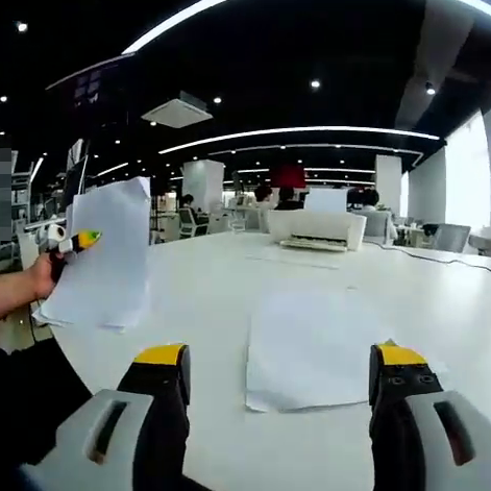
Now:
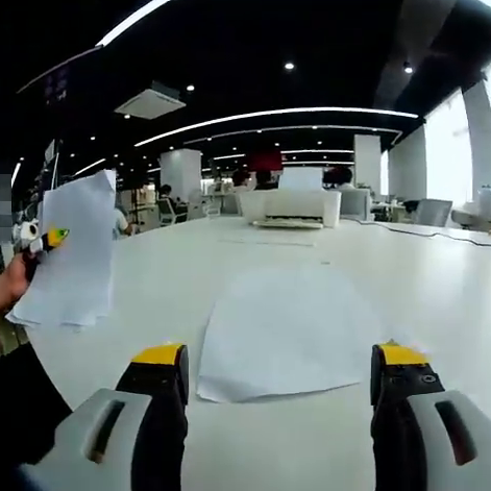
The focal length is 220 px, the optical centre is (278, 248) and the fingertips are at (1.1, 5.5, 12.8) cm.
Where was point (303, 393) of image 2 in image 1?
[336, 406]
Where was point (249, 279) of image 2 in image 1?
[283, 299]
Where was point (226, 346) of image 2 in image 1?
[269, 361]
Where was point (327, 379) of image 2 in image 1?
[353, 394]
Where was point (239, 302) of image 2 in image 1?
[276, 321]
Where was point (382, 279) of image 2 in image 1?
[404, 305]
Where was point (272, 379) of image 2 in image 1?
[311, 392]
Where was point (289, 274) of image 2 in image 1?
[319, 296]
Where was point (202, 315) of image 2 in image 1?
[241, 330]
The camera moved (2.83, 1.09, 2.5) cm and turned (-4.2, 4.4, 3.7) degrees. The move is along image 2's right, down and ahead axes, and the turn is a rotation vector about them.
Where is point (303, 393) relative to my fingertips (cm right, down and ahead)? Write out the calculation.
Match in image 1: (336, 406)
Lens distortion: too large to triangulate
Depth by eye: about 13.4 cm
Right of the camera: about 1.8 cm
Down from the camera: about 10.6 cm
Offset = (right, down, depth) - fingertips = (1.8, 10.6, 13.4) - (1.1, 5.5, 12.8) = (0.7, 5.1, 0.6) cm
Would closing now pinch that exact spot? no
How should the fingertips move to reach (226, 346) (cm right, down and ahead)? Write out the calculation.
Match in image 1: (269, 361)
Lens distortion: too large to triangulate
Depth by eye: about 18.8 cm
Right of the camera: about -4.9 cm
Down from the camera: about 9.2 cm
Offset = (right, down, depth) - fingertips = (-4.9, 9.2, 18.8) - (1.1, 5.5, 12.8) = (-6.0, 3.7, 6.0) cm
Would closing now pinch that exact spot? no
